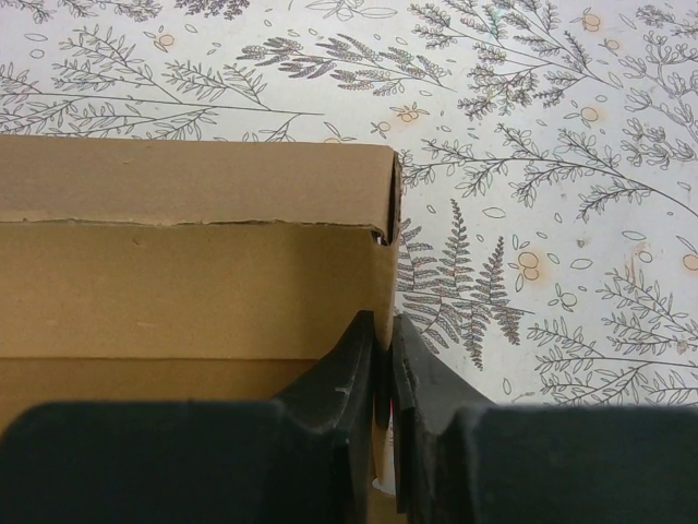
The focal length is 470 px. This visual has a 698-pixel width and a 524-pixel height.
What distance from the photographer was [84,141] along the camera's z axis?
0.138 metres

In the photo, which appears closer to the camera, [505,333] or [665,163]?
[505,333]

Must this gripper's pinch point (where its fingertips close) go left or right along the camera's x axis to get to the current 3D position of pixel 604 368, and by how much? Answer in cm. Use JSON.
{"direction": "right", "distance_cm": 9.6}

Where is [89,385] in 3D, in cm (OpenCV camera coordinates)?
(-9.2, 4.4, 17.5)

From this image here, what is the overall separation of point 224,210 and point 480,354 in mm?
128

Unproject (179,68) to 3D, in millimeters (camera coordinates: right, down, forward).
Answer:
(-85, -98, 245)

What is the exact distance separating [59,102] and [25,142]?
0.120m

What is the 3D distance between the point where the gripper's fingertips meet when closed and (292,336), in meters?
0.041

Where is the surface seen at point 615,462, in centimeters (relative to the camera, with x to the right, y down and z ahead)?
(1.8, 1.3, 3.0)

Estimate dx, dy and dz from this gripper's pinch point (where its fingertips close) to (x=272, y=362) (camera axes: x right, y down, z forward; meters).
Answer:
(-0.039, 0.018, 0.030)

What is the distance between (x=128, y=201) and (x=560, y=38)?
0.820 feet

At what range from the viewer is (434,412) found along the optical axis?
7.4 centimetres

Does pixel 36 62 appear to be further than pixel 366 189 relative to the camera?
Yes

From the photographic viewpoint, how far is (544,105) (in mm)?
239

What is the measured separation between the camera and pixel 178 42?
25.2 cm

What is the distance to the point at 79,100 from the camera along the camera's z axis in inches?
9.33

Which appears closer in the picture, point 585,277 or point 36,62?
point 585,277

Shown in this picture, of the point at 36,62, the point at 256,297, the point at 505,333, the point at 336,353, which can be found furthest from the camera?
the point at 36,62

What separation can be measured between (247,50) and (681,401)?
26.2 cm

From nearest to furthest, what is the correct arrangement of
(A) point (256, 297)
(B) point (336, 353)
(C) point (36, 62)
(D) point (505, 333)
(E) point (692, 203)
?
(B) point (336, 353)
(A) point (256, 297)
(D) point (505, 333)
(E) point (692, 203)
(C) point (36, 62)

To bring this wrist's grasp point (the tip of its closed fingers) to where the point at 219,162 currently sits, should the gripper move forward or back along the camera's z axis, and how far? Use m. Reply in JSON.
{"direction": "back", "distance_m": 0.024}

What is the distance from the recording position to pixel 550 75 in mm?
246

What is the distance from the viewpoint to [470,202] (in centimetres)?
21.7

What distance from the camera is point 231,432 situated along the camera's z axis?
3.3 cm

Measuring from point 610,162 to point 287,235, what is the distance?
0.171 m

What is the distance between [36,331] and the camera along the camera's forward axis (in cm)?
17.9

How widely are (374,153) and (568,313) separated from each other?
12.1cm
